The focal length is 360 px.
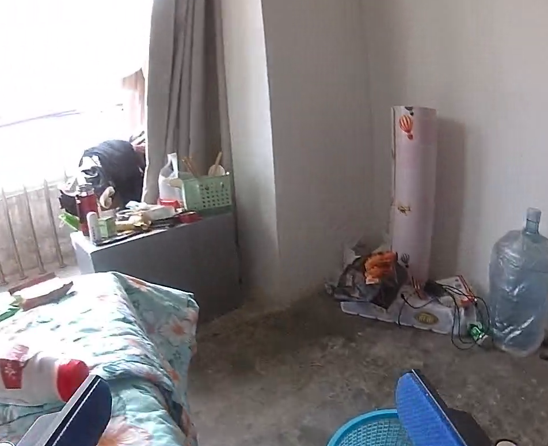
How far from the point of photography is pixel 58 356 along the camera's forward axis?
0.257 m

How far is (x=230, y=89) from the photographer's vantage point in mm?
1432

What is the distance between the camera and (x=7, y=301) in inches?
18.33

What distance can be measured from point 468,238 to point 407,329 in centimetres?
48.5

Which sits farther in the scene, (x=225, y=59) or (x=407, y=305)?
(x=225, y=59)

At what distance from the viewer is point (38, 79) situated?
197.0 centimetres

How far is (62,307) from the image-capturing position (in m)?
0.423

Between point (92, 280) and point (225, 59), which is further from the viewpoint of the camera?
point (225, 59)

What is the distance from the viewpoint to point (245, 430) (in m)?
0.797

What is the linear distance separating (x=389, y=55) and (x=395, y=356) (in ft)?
4.250

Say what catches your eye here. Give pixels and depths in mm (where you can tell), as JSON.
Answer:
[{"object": "grey cabinet", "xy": [169, 256], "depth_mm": 1196}, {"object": "red cap", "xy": [73, 377]}, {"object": "water jug", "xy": [520, 295]}, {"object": "paper roll", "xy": [414, 186], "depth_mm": 1299}]

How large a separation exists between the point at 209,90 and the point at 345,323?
44.32 inches

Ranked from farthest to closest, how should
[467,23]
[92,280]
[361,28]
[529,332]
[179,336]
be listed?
1. [361,28]
2. [467,23]
3. [529,332]
4. [179,336]
5. [92,280]

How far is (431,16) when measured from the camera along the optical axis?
4.097ft

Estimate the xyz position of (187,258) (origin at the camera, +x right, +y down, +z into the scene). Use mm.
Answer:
(-311, 125, 1254)

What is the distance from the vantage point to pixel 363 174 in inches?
65.10

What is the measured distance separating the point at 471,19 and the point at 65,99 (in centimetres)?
248.5

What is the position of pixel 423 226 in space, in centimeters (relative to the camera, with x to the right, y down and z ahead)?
(59.5, -0.1, 133.0)
